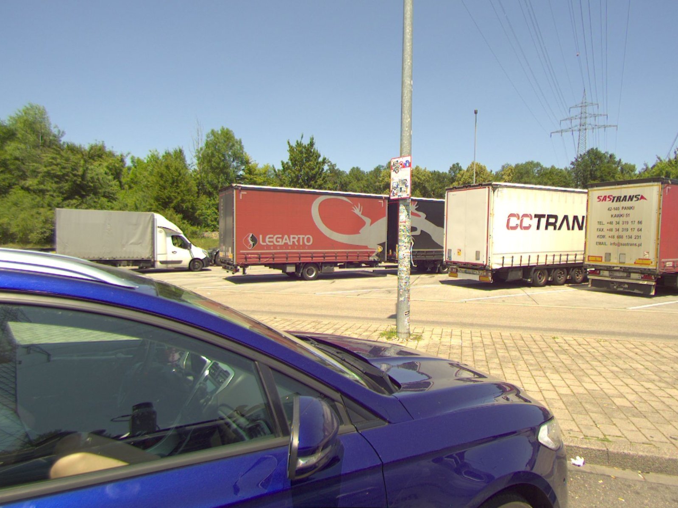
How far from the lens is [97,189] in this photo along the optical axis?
38893 millimetres

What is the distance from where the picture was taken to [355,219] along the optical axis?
66.4 ft

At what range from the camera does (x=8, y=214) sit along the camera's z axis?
95.3ft

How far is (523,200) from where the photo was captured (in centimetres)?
1652

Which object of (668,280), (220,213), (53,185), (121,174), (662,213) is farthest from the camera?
(121,174)

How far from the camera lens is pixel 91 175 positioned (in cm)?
3781

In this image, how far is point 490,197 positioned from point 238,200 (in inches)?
396

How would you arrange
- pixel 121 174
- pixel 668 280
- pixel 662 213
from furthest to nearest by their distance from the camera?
pixel 121 174
pixel 668 280
pixel 662 213

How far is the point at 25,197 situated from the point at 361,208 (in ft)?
103

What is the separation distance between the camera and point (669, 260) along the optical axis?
1454 centimetres

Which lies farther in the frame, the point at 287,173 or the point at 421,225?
the point at 287,173

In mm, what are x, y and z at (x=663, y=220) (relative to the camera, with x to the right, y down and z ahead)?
(11244, -1123, 14187)

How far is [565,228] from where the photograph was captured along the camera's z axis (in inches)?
706

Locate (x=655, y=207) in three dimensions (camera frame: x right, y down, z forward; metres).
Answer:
(10.72, -1.52, 13.86)

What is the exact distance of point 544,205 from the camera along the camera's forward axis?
1719 cm

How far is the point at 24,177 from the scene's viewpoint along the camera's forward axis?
43755 millimetres

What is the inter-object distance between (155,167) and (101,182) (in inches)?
271

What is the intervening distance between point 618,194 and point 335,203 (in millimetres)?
11382

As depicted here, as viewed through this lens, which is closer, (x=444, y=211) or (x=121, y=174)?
(x=444, y=211)

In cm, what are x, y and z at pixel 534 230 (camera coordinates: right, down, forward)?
(806, -93, 1699)

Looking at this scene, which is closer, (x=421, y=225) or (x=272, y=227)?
(x=272, y=227)

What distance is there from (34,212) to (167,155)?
1189 cm

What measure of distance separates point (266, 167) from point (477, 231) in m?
33.4
